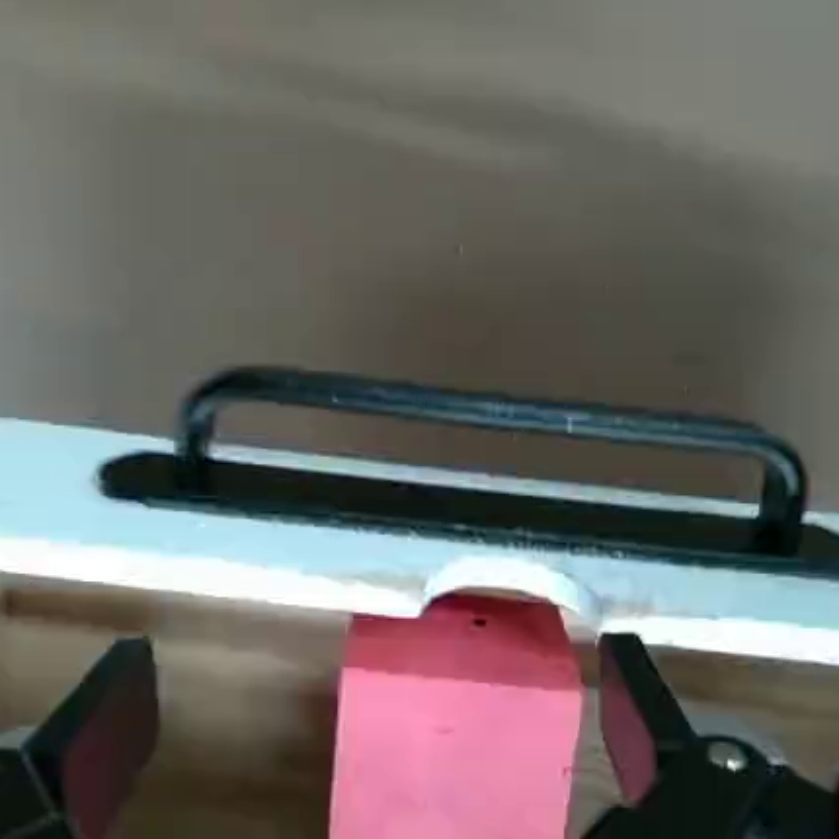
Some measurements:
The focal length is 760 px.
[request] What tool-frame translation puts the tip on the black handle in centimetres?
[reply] 3.9 to the left; 4.7 up; 4.6 forward
